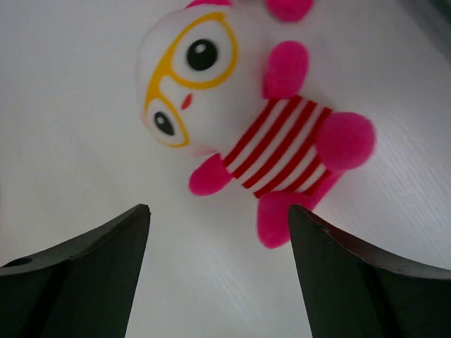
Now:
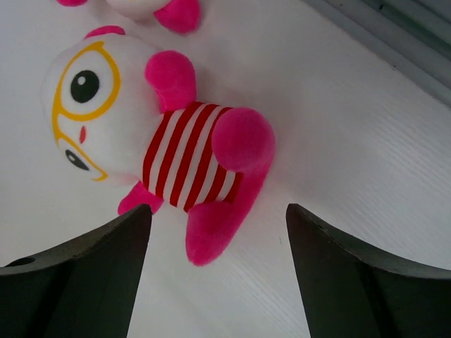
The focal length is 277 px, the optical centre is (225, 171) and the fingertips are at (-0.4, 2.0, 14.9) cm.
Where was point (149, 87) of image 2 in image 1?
[261, 71]
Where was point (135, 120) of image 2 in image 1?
[243, 99]
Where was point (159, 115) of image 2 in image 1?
[263, 100]
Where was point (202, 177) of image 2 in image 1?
[291, 167]
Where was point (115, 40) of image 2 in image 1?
[236, 15]
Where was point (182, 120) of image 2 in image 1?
[286, 109]
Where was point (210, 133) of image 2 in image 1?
[314, 129]
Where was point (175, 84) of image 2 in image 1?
[295, 75]
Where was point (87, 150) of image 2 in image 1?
[186, 117]
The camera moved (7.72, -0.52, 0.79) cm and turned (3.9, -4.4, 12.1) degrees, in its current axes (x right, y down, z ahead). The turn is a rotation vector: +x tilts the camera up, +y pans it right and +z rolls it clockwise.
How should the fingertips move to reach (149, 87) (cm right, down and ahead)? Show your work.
In image 1: (261, 71)
Lens distortion: small
With the camera's turn undone = (261, 71) rotated by (-3.9, 4.4, -12.1) degrees = (262, 83)
Disparity in x = 262 − 149 = 113 px
Pixels from centre = 262 − 225 = 37 px
Depth = (focal length × move right − pixels from centre × move ahead) / disparity = (277 × 7.72 − 37 × 0.79) / 113 = (2138.44 − 29.23) / 113 = 2109.21 / 113 = 18.7 cm
Right of the camera = (x − centre x) × depth / focal length = (149 − 225) × 18.7 / 277 = -5.1 cm
Down from the camera = (y − centre y) × depth / focal length = (87 − 171) × 18.7 / 277 = -5.7 cm
Offset = (right, down, depth) − fingertips = (-5.1, -5.7, 18.7) − (-0.4, 2.0, 14.9) = (-4.7, -7.7, 3.8) cm
Would the fingertips close on that exact spot? no
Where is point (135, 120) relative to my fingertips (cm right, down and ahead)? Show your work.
In image 1: (243, 99)
Lens distortion: small
With the camera's turn undone = (243, 99) rotated by (-3.9, 4.4, -12.1) degrees = (250, 114)
Disparity in x = 250 − 135 = 115 px
Pixels from centre = 250 − 225 = 25 px
Depth = (focal length × move right − pixels from centre × move ahead) / disparity = (277 × 7.72 − 25 × 0.79) / 115 = (2138.44 − 19.75) / 115 = 2118.69 / 115 = 18.4 cm
Right of the camera = (x − centre x) × depth / focal length = (135 − 225) × 18.4 / 277 = -6.0 cm
Down from the camera = (y − centre y) × depth / focal length = (120 − 171) × 18.4 / 277 = -3.4 cm
Offset = (right, down, depth) − fingertips = (-6.0, -3.4, 18.4) − (-0.4, 2.0, 14.9) = (-5.6, -5.4, 3.5) cm
Would the fingertips close on that exact spot? no
